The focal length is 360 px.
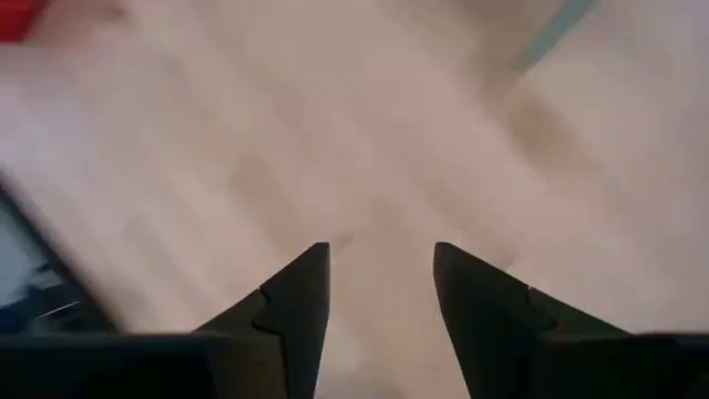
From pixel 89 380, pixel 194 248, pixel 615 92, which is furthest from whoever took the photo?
pixel 194 248

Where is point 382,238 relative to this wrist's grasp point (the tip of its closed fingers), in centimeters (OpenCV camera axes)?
(1.8, 2.0, 23.8)

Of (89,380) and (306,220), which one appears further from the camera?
(306,220)

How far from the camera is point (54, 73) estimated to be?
38.4 cm

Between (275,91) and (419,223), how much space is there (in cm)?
19.1

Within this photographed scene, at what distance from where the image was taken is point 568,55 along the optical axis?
1.059 ft

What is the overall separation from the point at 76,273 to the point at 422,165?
38.5 centimetres

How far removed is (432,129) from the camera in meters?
0.339

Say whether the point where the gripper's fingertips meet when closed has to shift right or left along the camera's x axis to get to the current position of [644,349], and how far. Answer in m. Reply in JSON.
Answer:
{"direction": "right", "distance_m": 0.022}

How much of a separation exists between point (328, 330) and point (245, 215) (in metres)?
0.141

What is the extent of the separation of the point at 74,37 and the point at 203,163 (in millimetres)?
198

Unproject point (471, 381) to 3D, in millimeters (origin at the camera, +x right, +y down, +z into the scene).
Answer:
(28, 43, 84)

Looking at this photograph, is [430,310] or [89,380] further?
[430,310]

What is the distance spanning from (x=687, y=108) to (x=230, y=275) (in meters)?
0.449

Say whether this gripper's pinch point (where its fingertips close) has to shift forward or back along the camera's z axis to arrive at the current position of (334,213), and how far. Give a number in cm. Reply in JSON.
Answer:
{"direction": "forward", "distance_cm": 24.3}

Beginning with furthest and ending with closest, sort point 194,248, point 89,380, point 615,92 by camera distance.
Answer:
point 194,248 > point 615,92 > point 89,380

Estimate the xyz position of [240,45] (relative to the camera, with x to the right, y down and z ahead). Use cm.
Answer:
(-11.2, -15.2, 35.9)

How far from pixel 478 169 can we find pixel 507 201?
0.132ft

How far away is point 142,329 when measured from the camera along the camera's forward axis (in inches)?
14.96

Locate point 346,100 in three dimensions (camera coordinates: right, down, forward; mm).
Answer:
(-7, -94, 348)

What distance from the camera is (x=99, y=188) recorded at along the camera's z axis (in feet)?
1.250

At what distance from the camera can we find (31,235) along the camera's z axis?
15.38 inches

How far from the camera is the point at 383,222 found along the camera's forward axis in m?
0.347

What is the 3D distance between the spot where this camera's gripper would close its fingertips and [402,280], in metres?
0.248

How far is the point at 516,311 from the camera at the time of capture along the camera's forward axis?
0.065 m

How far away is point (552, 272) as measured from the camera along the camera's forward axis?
1.082ft

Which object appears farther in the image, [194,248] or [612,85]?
[194,248]
